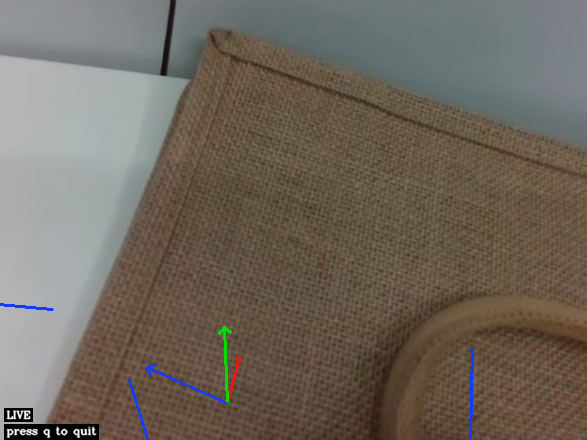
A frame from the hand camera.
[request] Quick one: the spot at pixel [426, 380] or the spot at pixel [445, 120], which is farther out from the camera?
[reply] The spot at pixel [445, 120]
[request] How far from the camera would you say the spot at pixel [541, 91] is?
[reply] 29.9 cm
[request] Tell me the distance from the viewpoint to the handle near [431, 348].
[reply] 22.6 cm
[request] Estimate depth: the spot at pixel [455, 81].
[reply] 29.7 cm
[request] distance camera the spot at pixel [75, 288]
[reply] 22.5 cm
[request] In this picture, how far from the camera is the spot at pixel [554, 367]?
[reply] 24.2 cm
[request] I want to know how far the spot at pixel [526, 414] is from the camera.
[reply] 23.1 cm
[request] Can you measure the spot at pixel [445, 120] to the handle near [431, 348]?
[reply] 11.5 cm
